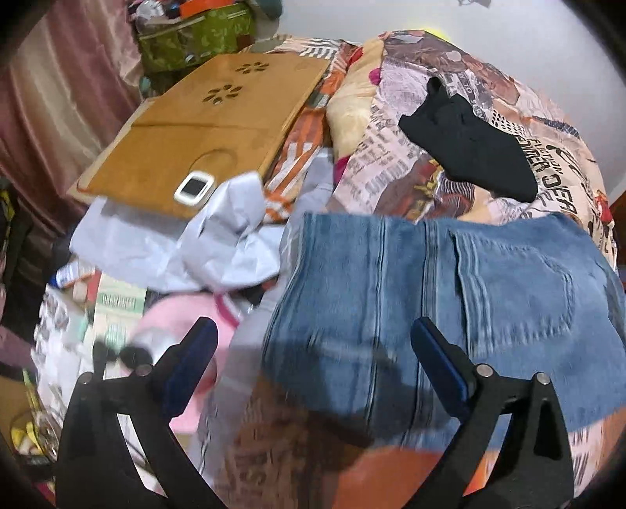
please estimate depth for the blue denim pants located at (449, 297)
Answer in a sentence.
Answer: The blue denim pants located at (449, 297) sit about 6.1 inches away.
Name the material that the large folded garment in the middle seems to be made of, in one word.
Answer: Denim
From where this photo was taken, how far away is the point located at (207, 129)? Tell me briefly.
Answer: Depth: 12.3 inches.
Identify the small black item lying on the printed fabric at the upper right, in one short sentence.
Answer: It is a piece of black cloth, possibly a sock.
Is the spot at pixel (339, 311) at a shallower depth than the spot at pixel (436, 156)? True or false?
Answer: true
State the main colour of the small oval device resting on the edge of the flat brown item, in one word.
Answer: White
